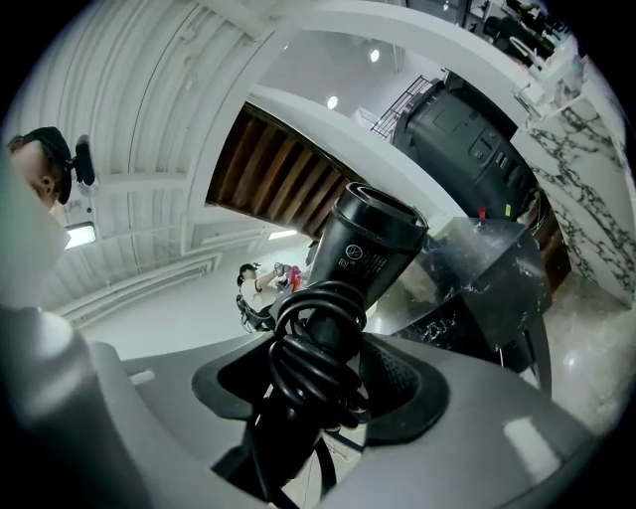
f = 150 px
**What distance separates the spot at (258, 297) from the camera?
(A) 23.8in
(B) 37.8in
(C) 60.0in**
(C)

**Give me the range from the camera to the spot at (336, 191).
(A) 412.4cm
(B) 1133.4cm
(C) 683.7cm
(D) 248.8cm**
(D)

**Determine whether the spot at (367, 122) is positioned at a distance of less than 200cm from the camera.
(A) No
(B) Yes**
(A)

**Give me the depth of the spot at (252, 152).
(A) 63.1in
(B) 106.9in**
(A)

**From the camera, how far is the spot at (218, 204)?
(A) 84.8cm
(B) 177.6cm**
(B)

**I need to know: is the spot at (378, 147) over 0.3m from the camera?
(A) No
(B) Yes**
(B)

